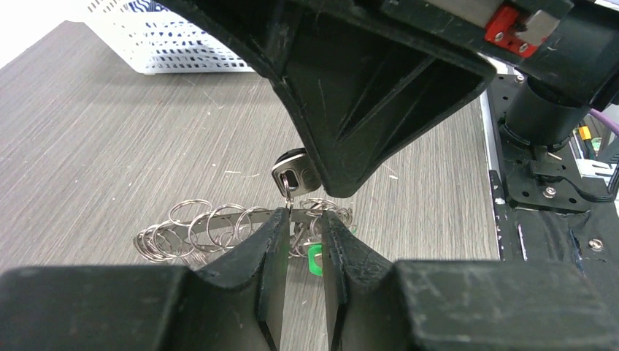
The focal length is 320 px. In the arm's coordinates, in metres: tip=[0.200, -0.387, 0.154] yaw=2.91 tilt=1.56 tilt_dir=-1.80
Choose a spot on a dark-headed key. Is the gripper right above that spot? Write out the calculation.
Dark-headed key: at (291, 175)
Where the gripper would land: (304, 215)
Offset right in the picture ≈ -0.004 m
Offset up in the picture ≈ 0.005 m
Picture right, in the arm's axes = (cos(yaw), sin(yaw)) = (cos(2.91), sin(2.91)) = (-0.973, 0.230)
Picture up, in the arm's axes = (-sin(yaw), cos(yaw)) = (-0.230, -0.973)
Move = offset right × picture right + offset up × picture up = -0.004 × (-0.973, 0.230) + 0.005 × (-0.230, -0.973) = (0.003, -0.006) m
Target = tip + move = (0.200, -0.387) + (0.003, -0.006) = (0.203, -0.393) m
Distance to move = √(0.003² + (-0.006)²) = 0.007 m
Lined up (within 0.02 m)? 0.007 < 0.02, so yes
